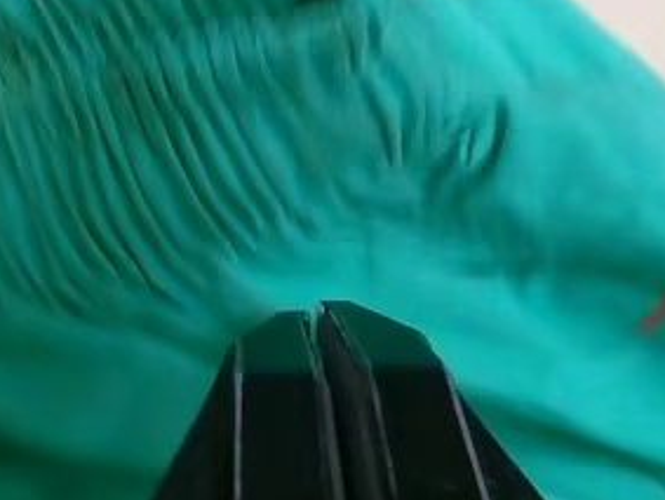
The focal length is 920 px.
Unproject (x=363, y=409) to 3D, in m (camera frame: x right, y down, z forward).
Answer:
(0.002, 0.012, 0.070)

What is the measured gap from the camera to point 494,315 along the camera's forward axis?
121 millimetres

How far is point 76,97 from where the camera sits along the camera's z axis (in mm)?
112

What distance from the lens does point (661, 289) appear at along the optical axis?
12.2 cm

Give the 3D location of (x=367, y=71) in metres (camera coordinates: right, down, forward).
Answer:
(0.004, -0.021, 0.111)

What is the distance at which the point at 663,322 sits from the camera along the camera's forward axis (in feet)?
0.402

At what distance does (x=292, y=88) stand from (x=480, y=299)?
0.037 m

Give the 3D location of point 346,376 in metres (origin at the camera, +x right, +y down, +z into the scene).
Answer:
(0.001, 0.010, 0.074)

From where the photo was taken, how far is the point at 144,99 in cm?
11.1

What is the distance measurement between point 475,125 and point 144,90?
41mm

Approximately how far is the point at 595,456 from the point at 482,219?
0.109 ft

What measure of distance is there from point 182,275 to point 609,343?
2.19 inches

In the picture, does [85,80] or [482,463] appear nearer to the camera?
[482,463]

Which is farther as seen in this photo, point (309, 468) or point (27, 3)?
point (27, 3)

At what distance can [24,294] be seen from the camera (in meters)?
0.106

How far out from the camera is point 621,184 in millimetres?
121

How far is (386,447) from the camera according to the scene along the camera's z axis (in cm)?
6.7

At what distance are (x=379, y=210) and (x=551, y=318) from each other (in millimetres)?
27

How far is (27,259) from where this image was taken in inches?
4.19

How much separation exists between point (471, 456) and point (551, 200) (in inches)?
2.28
